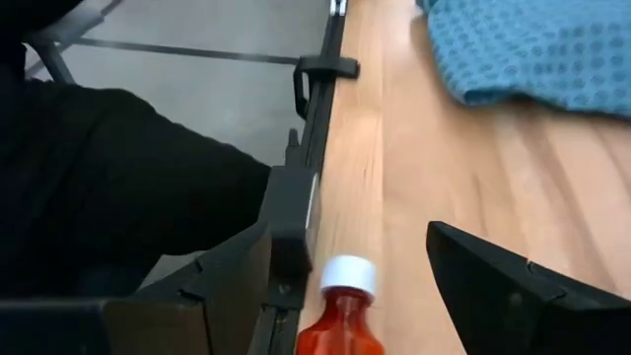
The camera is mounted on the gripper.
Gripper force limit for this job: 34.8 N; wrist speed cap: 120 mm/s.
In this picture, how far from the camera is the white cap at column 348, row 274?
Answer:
About 163 millimetres
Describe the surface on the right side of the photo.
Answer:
It is a light brown tabletop with a wood grain.
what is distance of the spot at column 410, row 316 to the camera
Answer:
About 175 millimetres
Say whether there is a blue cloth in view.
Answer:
Yes, a blue cloth is in view.
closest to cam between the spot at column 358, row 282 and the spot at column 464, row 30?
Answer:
The spot at column 358, row 282
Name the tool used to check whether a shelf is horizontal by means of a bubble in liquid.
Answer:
A spirit level
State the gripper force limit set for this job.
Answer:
The gripper force limit is 34.8 N.
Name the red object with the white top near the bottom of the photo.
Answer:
A red bottle
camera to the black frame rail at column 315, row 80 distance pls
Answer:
About 302 millimetres
